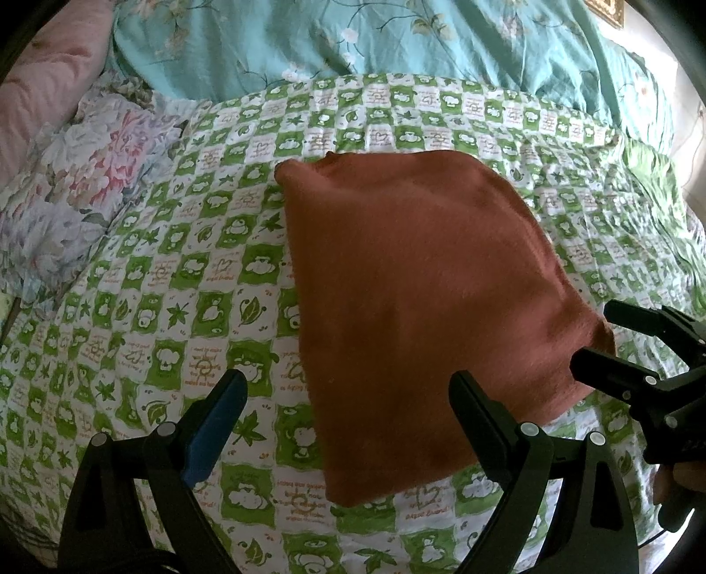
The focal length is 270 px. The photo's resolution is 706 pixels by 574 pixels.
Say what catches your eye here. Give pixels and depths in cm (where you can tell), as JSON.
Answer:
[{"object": "pink padded cover", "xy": [48, 88]}, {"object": "rust-orange fleece cloth", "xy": [410, 287], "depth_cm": 17.0}, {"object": "green-and-white checked sheet", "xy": [168, 309], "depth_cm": 21.8}, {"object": "teal floral quilt", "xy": [353, 39]}, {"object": "floral pillow", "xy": [88, 186]}]

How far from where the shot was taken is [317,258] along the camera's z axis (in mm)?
180

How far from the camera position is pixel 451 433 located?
0.133 metres

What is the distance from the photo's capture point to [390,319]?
6.35 inches

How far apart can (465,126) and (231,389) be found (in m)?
0.429

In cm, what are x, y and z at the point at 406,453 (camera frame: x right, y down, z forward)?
(3.2, 8.6, 12.9)

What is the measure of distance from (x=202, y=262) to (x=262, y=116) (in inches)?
10.40

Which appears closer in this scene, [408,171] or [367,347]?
[367,347]

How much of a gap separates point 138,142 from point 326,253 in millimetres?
394

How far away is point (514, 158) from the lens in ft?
1.027

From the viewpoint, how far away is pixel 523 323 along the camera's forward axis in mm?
161

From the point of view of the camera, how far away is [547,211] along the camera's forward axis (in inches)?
11.06

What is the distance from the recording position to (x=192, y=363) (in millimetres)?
191

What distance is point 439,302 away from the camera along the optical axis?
166 millimetres

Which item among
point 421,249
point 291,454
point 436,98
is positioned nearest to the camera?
point 291,454

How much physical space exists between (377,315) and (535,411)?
12.8 cm

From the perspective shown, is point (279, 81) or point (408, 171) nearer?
point (408, 171)

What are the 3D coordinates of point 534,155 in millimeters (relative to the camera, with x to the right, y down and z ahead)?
(294, -221, 310)
